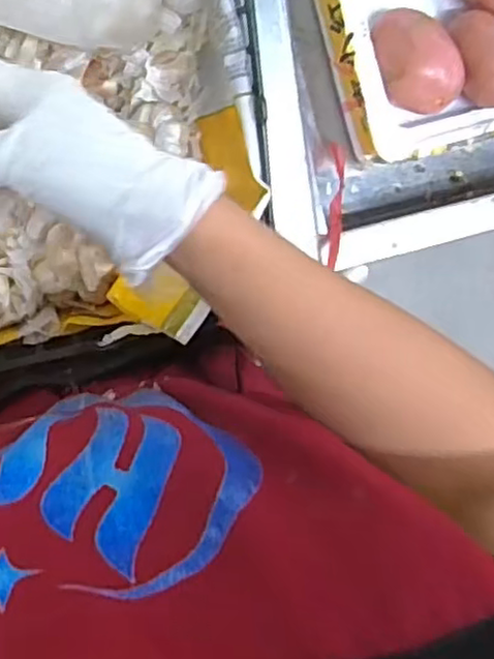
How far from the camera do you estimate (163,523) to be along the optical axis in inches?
10.17

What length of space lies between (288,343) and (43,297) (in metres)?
0.218

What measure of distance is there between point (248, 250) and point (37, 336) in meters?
0.197

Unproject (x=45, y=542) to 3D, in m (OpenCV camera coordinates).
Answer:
(-0.074, 0.076, 0.255)

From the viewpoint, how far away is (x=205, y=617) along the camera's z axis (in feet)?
0.736

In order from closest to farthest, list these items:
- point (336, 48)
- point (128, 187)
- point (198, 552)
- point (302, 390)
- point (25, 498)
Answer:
1. point (198, 552)
2. point (25, 498)
3. point (128, 187)
4. point (302, 390)
5. point (336, 48)

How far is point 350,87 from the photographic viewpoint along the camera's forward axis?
2.115 feet

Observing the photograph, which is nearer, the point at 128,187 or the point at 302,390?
the point at 128,187

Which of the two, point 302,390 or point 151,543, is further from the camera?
point 302,390

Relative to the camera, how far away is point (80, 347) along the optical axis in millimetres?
446

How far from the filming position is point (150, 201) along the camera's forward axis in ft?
1.002

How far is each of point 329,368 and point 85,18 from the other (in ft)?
0.749

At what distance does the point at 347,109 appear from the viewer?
2.202 feet

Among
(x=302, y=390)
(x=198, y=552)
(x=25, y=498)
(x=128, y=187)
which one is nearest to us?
(x=198, y=552)

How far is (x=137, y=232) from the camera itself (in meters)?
0.310

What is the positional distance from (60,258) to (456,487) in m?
0.268

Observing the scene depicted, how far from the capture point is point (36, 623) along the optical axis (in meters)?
0.222

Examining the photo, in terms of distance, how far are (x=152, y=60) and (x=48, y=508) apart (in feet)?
1.060

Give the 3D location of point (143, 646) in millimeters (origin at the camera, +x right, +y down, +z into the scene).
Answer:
(-33, 92, 218)

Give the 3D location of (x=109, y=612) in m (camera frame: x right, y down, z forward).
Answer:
(-0.045, 0.087, 0.228)

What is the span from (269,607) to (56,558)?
0.077 metres

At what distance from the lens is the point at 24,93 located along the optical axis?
32.0cm
